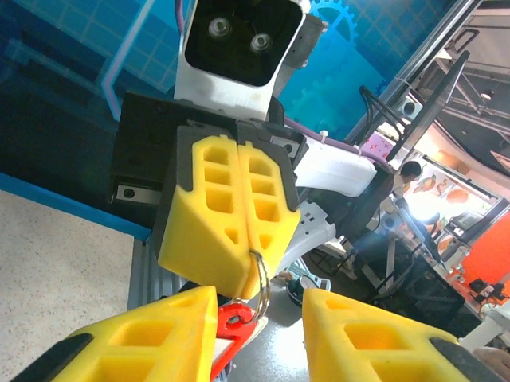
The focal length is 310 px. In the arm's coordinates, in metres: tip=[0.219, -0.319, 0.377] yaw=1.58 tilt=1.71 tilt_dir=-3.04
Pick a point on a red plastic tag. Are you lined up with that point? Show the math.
Red plastic tag: pixel (232, 329)
Spot straight below the gripper: (238, 330)
Offset right in the image ≈ 0.000 m
Offset up in the image ≈ 0.004 m
Image right, in the arm's axes = (cos(yaw), sin(yaw)) = (cos(1.58), sin(1.58)) = (-0.009, 1.000)
Image up, in the arm's axes = (-sin(yaw), cos(yaw)) = (-1.000, -0.009)
Move = offset right × image right + offset up × image up = 0.000 × (-0.009, 1.000) + 0.004 × (-1.000, -0.009) = (-0.004, 0.000) m
Goal = tip + move = (0.219, -0.319) + (-0.004, 0.000) = (0.215, -0.319) m
Distance to move = √((-0.004)² + 0.000²) = 0.004 m
Lined up (within 0.02 m)? 0.004 < 0.02, so yes
